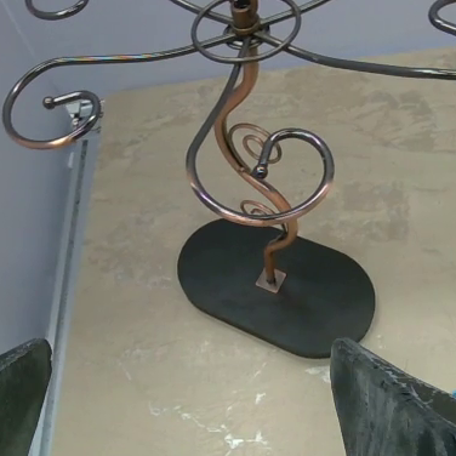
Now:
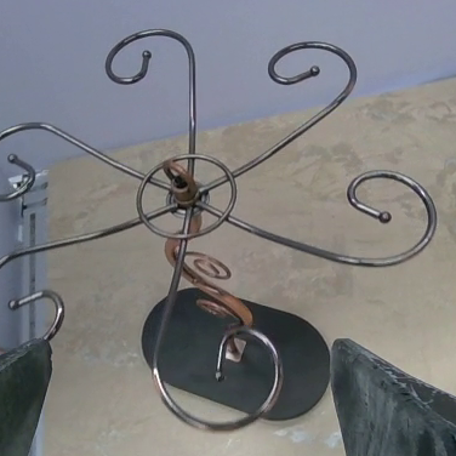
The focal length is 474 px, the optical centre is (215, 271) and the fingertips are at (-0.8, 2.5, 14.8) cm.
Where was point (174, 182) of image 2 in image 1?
[233, 4]
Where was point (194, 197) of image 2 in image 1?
[254, 25]
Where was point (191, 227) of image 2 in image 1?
[246, 73]
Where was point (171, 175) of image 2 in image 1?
out of view
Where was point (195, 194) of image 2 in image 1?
[255, 23]
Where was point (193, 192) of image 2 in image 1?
[253, 18]
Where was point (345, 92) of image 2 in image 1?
out of view
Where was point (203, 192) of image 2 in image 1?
[263, 25]
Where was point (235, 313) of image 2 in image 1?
[280, 209]
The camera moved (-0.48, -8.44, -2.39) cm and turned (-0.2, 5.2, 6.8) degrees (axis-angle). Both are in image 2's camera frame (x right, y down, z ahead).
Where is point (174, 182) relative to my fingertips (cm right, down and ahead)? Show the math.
Same point in image 1: (233, 4)
Lens distortion: small
Corrected for the turn = (233, 4) rotated by (0.2, -5.2, -6.8) degrees = (158, 3)
Shift in y = 3 - 182 = -179 px
Pixels from centre = 3 - 271 = -268 px
Depth = (focal length * move down - pixels from centre * move ahead) / shift = (474 * (-8.44) - (-268) * (-2.39)) / (-179) = (-4000.56 - 640.52) / (-179) = -4641.08 / (-179) = 25.9 cm
Right of the camera = (x - centre x) * depth / focal length = (174 - 215) * 25.9 / 474 = -2.2 cm
Down from the camera = (y - centre y) * depth / focal length = (182 - 271) * 25.9 / 474 = -4.9 cm
Offset = (right, down, depth) - fingertips = (-2.2, -4.9, 25.9) - (-0.8, 2.5, 14.8) = (-1.4, -7.4, 11.1) cm
Between the fingers? no
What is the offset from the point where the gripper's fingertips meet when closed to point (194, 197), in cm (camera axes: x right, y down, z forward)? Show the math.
Same point in image 1: (254, 25)
Lens distortion: small
Corrected for the turn = (254, 25) rotated by (0.2, -5.2, -6.8) degrees = (182, 23)
Shift in y = 23 - 197 = -174 px
Pixels from centre = 23 - 271 = -248 px
Depth = (focal length * move down - pixels from centre * move ahead) / shift = (474 * (-8.44) - (-248) * (-2.39)) / (-174) = (-4000.56 - 592.72) / (-174) = -4593.28 / (-174) = 26.4 cm
Right of the camera = (x - centre x) * depth / focal length = (194 - 215) * 26.4 / 474 = -1.2 cm
Down from the camera = (y - centre y) * depth / focal length = (197 - 271) * 26.4 / 474 = -4.1 cm
Offset = (right, down, depth) - fingertips = (-1.2, -4.1, 26.4) - (-0.8, 2.5, 14.8) = (-0.4, -6.6, 11.6) cm
Between the fingers? no
